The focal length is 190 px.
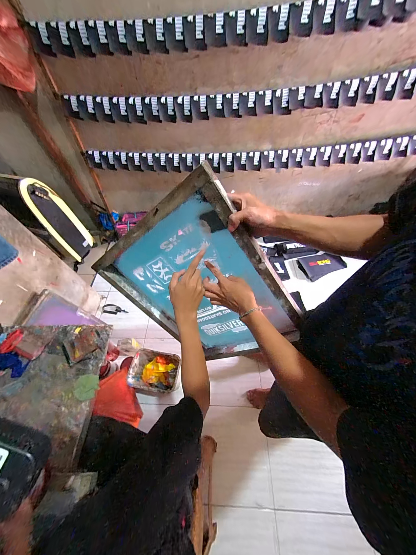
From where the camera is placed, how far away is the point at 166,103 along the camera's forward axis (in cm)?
104.5

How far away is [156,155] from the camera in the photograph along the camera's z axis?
1.273 meters

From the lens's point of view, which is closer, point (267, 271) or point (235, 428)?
point (267, 271)

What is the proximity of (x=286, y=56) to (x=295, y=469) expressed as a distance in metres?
2.037

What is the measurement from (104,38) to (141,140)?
1.642 feet

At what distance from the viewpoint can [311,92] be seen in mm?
1043

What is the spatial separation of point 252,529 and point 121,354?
3.504ft

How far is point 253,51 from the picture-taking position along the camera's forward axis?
93.4cm

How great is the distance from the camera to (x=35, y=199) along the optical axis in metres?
1.235

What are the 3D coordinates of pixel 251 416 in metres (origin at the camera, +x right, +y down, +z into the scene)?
(0.243, 0.778, 1.081)

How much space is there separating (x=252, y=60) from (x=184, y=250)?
3.803 feet

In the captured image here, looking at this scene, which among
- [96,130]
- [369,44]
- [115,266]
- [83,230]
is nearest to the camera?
[115,266]

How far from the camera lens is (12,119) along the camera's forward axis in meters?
1.149

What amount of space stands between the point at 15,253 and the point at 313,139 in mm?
1701

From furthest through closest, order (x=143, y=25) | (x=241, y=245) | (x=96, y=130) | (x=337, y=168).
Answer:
(x=337, y=168) > (x=96, y=130) > (x=143, y=25) > (x=241, y=245)

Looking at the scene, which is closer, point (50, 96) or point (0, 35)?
point (0, 35)

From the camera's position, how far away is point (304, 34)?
35.49 inches

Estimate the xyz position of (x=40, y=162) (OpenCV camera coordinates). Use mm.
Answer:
(-1230, -842, 1415)

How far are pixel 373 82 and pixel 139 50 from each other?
115.6 cm

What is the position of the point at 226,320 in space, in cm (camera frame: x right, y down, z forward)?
(6.4, 14.8, 66.0)

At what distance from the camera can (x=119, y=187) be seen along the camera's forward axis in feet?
5.424

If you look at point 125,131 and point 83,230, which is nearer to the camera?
point 125,131

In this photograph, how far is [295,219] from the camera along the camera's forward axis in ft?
1.271
